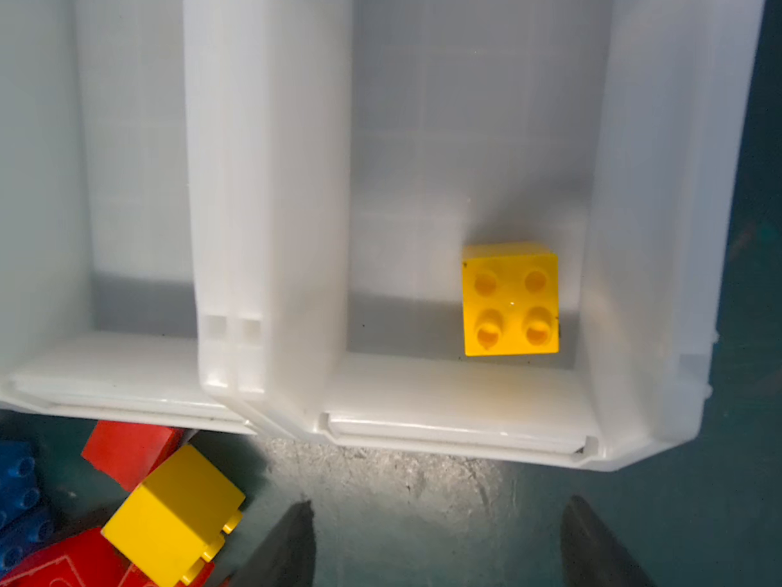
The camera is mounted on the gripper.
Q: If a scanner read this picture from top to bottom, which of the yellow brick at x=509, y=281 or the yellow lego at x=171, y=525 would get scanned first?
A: the yellow brick
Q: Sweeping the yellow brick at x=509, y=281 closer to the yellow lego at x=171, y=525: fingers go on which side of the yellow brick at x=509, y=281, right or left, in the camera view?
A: right
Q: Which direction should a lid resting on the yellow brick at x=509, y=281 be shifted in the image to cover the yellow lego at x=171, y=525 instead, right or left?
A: left
